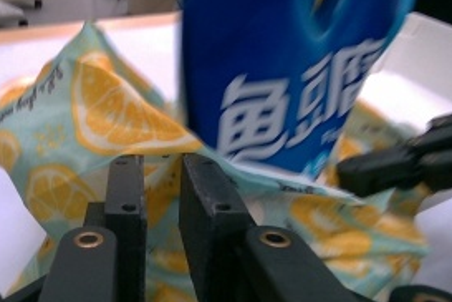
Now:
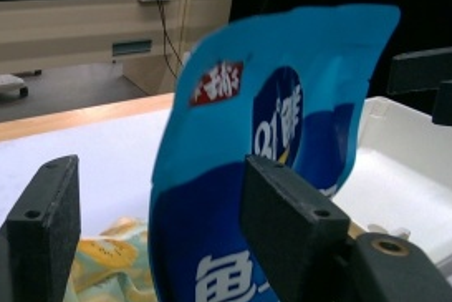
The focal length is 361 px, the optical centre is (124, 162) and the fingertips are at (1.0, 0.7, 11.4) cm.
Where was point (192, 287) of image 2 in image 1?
[217, 117]
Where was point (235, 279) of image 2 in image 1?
[266, 119]
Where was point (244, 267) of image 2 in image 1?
[278, 104]
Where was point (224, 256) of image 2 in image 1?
[258, 81]
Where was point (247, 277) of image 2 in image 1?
[279, 121]
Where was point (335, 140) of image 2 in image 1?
out of view
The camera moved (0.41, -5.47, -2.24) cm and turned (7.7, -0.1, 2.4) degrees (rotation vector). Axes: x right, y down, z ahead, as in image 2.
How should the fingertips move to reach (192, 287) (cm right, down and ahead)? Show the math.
Same point in image 1: (217, 117)
Lens distortion: small
Without the rotation = (217, 117) rotated by (-7.7, 0.1, -2.4) degrees = (216, 162)
Shift in y = 162 - 287 = -125 px
Pixels from centre = 162 - 162 = 0 px
Depth = (focal length * move down - pixels from centre * move ahead) / shift = (361 * (-5.47) - 0 * (-2.24)) / (-125) = (-1974.67 - 0) / (-125) = -1974.67 / (-125) = 15.8 cm
Right of the camera = (x - centre x) * depth / focal length = (192 - 124) * 15.8 / 361 = 3.0 cm
Down from the camera = (y - centre y) * depth / focal length = (287 - 162) * 15.8 / 361 = 5.5 cm
Offset = (right, down, depth) - fingertips = (3.0, 5.5, 15.8) - (1.0, 0.7, 11.4) = (2.0, 4.8, 4.4) cm
Between the fingers? no
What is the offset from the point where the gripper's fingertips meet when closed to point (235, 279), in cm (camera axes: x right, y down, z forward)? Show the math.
Same point in image 1: (266, 119)
Lens distortion: small
Without the rotation = (266, 119) rotated by (-7.7, 0.1, -2.4) degrees = (265, 162)
Shift in y = 162 - 279 = -117 px
Pixels from centre = 162 - 162 = 0 px
Depth = (focal length * move down - pixels from centre * move ahead) / shift = (361 * (-5.47) - 0 * (-2.24)) / (-117) = (-1974.67 - 0) / (-117) = -1974.67 / (-117) = 16.9 cm
Right of the camera = (x - centre x) * depth / focal length = (235 - 124) * 16.9 / 361 = 5.2 cm
Down from the camera = (y - centre y) * depth / focal length = (279 - 162) * 16.9 / 361 = 5.5 cm
Offset = (right, down, depth) - fingertips = (5.2, 5.5, 16.9) - (1.0, 0.7, 11.4) = (4.2, 4.8, 5.5) cm
Between the fingers? no
